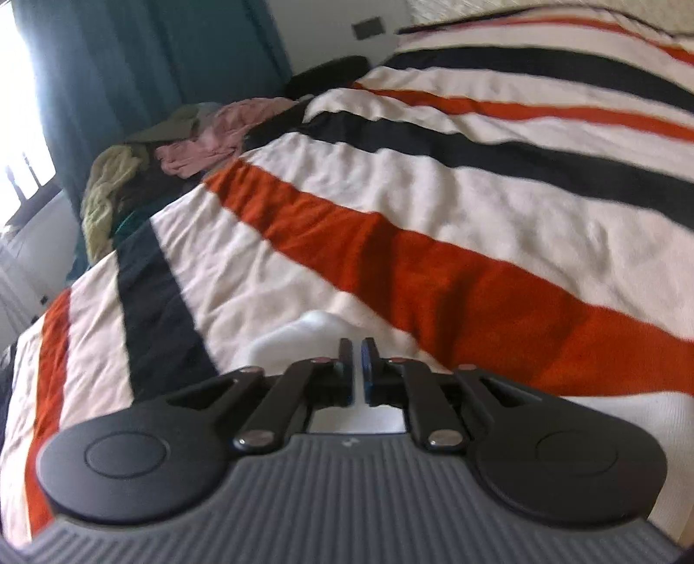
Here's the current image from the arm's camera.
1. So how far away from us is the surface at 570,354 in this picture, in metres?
0.142
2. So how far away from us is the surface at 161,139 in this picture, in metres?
1.091
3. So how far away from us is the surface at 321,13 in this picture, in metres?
1.217
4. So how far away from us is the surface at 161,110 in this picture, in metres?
1.236
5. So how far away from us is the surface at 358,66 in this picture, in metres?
1.269
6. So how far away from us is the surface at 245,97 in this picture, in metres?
1.522
